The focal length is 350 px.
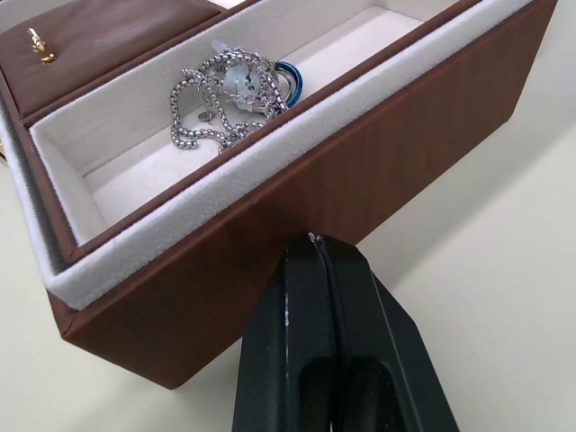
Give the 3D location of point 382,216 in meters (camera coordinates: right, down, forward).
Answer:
(0.036, 0.001, 0.136)

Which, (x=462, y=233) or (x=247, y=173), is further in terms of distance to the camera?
(x=462, y=233)

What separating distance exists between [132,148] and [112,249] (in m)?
0.123

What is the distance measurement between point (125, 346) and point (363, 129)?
0.080 meters

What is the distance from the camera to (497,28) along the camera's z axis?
0.110 m

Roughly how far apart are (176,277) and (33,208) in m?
0.046

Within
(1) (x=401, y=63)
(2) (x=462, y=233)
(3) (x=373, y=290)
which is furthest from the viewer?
(2) (x=462, y=233)

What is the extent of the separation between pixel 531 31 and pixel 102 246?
0.151 m

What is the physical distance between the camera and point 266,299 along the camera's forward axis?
0.067 metres

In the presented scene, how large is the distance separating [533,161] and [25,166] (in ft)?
0.632

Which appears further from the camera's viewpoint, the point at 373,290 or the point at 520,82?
the point at 520,82

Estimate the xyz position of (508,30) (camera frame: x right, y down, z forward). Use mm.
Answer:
(71, -59, 112)

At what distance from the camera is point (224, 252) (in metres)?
0.085

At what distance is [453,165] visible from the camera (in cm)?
15.4

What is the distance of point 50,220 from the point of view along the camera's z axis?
0.089 meters

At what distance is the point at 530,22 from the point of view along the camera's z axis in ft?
0.384

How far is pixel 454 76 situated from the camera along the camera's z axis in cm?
10.5

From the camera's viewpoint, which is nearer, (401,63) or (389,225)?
(401,63)

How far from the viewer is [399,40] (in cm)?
10.1

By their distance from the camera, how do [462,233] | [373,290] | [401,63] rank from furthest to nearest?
[462,233]
[401,63]
[373,290]

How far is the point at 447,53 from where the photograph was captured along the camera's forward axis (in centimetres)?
10.0

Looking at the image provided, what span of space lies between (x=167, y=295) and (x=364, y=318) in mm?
46

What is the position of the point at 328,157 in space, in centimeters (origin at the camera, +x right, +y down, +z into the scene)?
(1.0, -1.4, 8.9)
